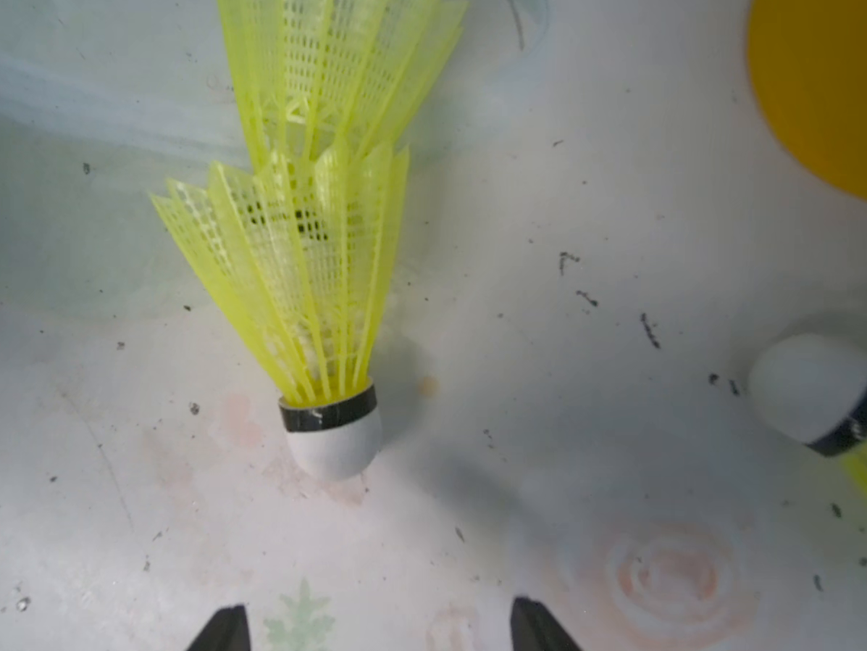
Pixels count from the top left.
For the tool tip to get to the neon yellow-green plastic shuttlecock located at column 342, row 30, move it 1 cm left, 10 cm up and 8 cm forward.
